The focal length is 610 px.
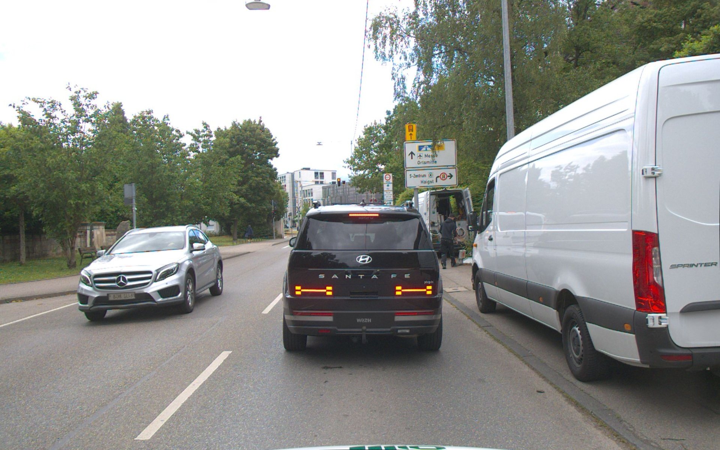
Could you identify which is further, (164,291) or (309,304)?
(164,291)

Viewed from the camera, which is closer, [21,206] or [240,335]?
[240,335]

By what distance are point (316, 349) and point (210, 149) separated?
31.0 meters

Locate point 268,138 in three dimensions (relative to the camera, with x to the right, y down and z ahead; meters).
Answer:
(-9.81, -7.96, 61.08)

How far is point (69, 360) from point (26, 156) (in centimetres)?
1790

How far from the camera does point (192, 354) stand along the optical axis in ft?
23.6

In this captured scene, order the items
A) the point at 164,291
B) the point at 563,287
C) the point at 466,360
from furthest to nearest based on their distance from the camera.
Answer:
the point at 164,291 → the point at 466,360 → the point at 563,287

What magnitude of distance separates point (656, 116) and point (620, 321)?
62.0 inches

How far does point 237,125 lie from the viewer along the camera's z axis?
198ft

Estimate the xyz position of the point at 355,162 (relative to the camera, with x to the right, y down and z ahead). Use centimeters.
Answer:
(-108, -573, 6245)

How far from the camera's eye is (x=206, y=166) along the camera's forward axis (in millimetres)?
36172

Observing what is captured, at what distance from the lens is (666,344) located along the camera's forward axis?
4292 millimetres

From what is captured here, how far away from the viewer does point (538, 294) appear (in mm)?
6955

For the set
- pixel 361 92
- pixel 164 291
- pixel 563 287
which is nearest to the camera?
pixel 563 287

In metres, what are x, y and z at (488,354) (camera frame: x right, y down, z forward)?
(1.43, 1.49, 7.11)

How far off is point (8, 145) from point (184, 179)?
9749mm

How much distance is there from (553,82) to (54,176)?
16.9 metres

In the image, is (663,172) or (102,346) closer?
(663,172)

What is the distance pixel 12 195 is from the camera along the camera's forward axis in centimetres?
2371

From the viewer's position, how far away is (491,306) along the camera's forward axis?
9.90 m

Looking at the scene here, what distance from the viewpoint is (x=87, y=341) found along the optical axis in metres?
8.54

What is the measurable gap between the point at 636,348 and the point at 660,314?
1.61 feet

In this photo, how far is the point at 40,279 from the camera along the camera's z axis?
752 inches
